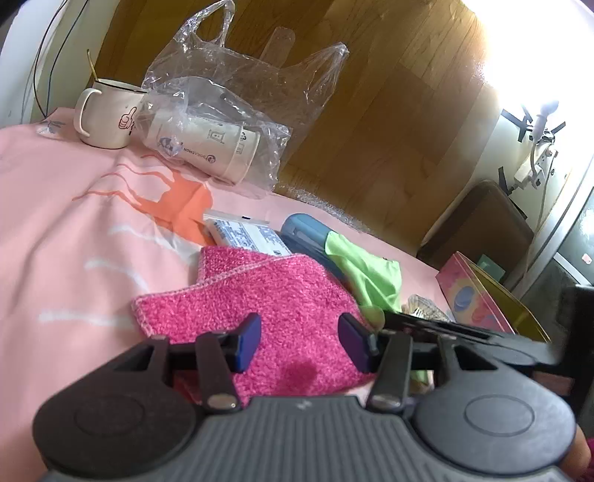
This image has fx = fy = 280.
- Pixel [326, 464] vs pixel [83, 266], which is nearer the lens?
(a) pixel [326, 464] (b) pixel [83, 266]
- a
- What's the camera's distance to pixel [82, 260]?
(a) 0.130 m (b) 0.059 m (c) 0.283 m
- a
- Pixel [421, 59] — depth?
(a) 0.761 m (b) 0.176 m (c) 1.586 m (d) 0.366 m
- d
- How far is pixel [138, 373] from me, looking through this camera?
(a) 0.041 m (b) 0.062 m
- b
